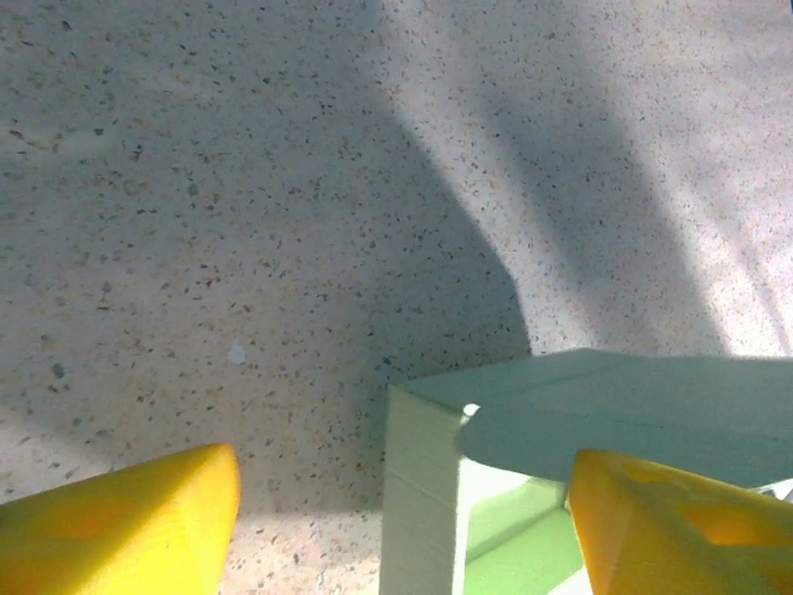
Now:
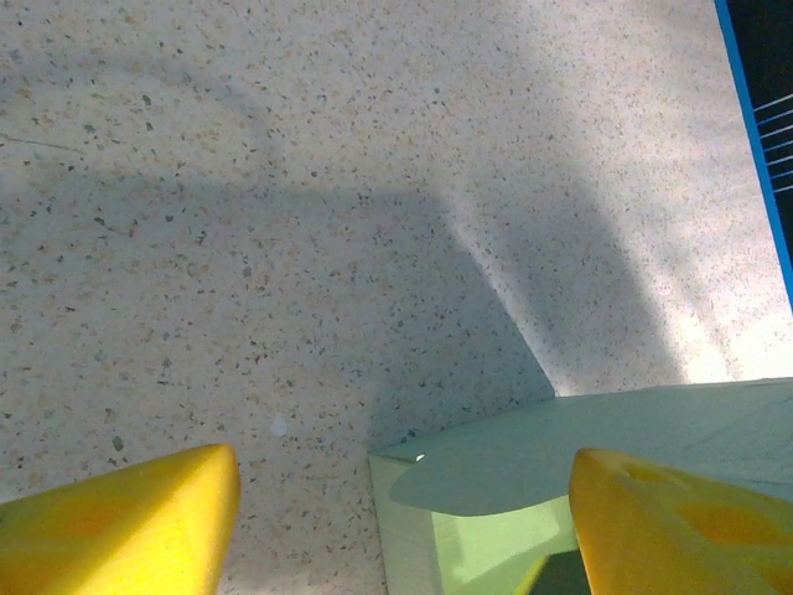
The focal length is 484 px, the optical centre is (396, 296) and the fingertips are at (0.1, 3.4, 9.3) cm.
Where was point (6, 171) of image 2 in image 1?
out of view
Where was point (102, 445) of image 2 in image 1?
[40, 373]
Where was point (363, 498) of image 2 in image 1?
[334, 427]
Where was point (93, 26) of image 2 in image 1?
out of view
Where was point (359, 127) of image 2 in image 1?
[319, 25]
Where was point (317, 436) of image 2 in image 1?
[280, 364]
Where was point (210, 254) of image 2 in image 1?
[148, 171]
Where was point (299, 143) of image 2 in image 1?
[247, 44]
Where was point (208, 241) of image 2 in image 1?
[146, 156]
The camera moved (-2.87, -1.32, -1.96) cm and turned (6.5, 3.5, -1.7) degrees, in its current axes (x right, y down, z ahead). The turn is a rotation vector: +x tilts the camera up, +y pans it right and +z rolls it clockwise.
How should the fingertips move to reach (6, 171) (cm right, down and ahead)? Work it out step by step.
Same point in image 1: out of view, so can't triangulate
Depth by eye ≈ 17.4 cm
Right of the camera ≈ -14.2 cm
Down from the camera ≈ -4.6 cm
From the fingertips = (right, down, depth) - fingertips = (-14.2, -4.6, 17.4) - (0.1, 3.4, 9.3) = (-14.3, -8.0, 8.1) cm
Between the fingers? no
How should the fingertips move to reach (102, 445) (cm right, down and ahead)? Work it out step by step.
Same point in image 1: (40, 373)
Lens distortion: small
Without the rotation = (40, 373) rotated by (-6.5, -3.5, 1.7) degrees = (-21, 424)
Parallax in x = -21 - 102 = -123 px
Pixels from centre = -21 - 396 = -417 px
Depth = (focal length × move right - pixels from centre × move ahead) / parallax = (484 × (-2.87) - (-417) × (-1.96)) / (-123) = (-1389.08 - 817.32) / (-123) = -2206.4 / (-123) = 17.9 cm
Right of the camera ≈ -11.0 cm
Down from the camera ≈ 5.6 cm
From the fingertips = (right, down, depth) - fingertips = (-11.0, 5.6, 17.9) - (0.1, 3.4, 9.3) = (-11.1, 2.2, 8.6) cm
Between the fingers? no
